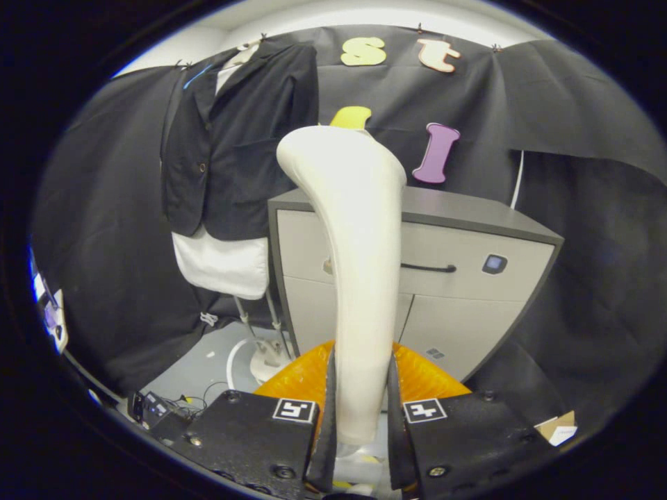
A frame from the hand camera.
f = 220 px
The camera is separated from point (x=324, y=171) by 114 mm.
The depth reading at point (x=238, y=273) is 442 mm.
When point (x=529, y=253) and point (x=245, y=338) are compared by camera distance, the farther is point (x=245, y=338).
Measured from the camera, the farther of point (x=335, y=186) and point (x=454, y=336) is point (x=454, y=336).
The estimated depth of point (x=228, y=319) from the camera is 1135 mm.
